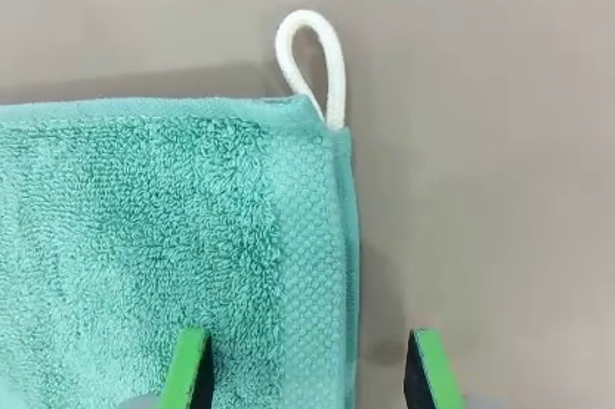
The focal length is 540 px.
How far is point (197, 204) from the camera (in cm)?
14.9
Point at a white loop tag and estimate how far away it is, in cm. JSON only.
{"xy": [300, 18], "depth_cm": 14.3}
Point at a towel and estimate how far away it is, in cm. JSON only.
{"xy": [21, 254], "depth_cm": 16.0}
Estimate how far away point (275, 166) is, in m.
0.143
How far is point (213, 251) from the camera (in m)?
0.150
